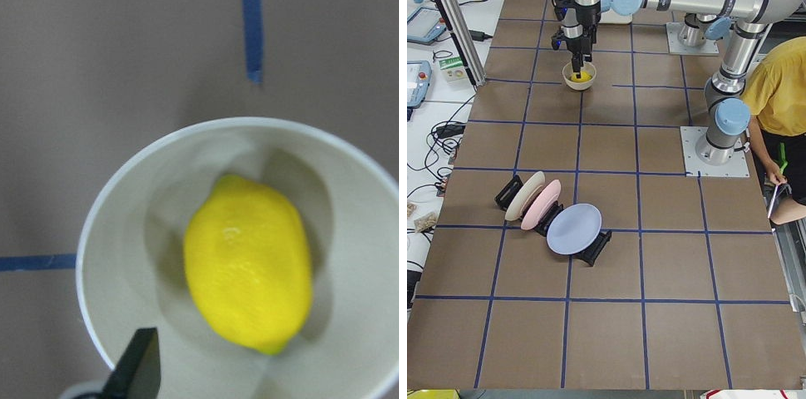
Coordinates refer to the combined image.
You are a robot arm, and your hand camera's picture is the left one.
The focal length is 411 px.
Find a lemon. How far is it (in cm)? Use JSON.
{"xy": [249, 261], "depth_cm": 18.2}
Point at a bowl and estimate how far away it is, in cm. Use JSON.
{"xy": [368, 241], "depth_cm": 21.1}
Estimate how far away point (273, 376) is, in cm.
21.7
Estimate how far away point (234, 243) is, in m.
0.183
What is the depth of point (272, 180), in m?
0.231
